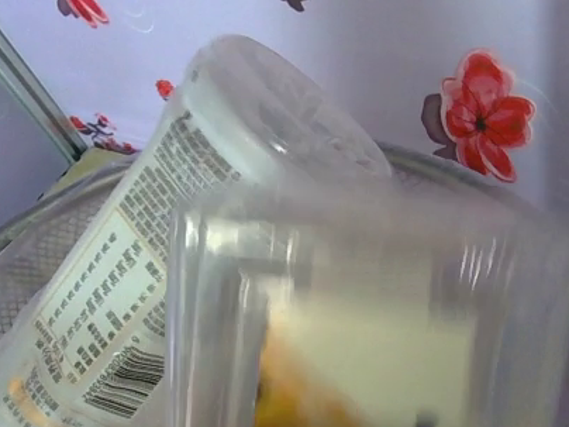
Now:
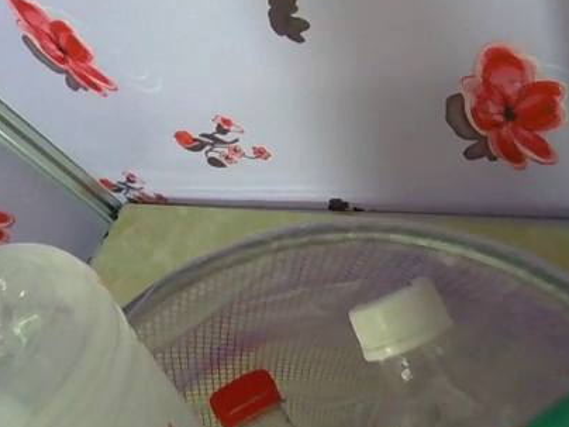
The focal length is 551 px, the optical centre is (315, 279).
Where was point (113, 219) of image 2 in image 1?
[75, 160]
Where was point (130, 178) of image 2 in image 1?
[101, 121]
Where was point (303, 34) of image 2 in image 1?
[303, 3]
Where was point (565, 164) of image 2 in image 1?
[521, 184]
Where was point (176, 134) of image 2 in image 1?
[158, 83]
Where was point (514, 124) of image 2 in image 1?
[483, 135]
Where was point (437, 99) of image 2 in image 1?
[416, 97]
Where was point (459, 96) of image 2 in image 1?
[438, 97]
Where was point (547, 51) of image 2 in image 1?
[525, 68]
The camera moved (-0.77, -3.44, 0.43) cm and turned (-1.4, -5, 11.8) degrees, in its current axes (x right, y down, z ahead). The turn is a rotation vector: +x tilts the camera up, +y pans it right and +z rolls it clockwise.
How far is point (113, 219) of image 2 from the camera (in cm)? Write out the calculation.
In image 1: (75, 160)
Lens distortion: small
With the camera's turn undone = (75, 160) rotated by (1.4, 5, -11.8) degrees = (109, 196)
Parallax in y = 196 - 219 = -23 px
Pixels from centre = 196 - 279 = -83 px
Depth = (focal length × move down - pixels from centre × move ahead) / parallax = (551 × (-3.44) - (-83) × 0.43) / (-23) = (-1895.44 - (-35.69)) / (-23) = -1859.75 / (-23) = 80.9 cm
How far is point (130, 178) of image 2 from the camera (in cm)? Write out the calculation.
In image 1: (101, 121)
Lens distortion: small
With the camera's turn undone = (101, 121) rotated by (1.4, 5, -11.8) degrees = (125, 153)
Parallax in y = 153 - 178 = -25 px
Pixels from centre = 153 - 279 = -126 px
Depth = (focal length × move down - pixels from centre × move ahead) / parallax = (551 × (-3.44) - (-126) × 0.43) / (-25) = (-1895.44 - (-54.18)) / (-25) = -1841.26 / (-25) = 73.7 cm
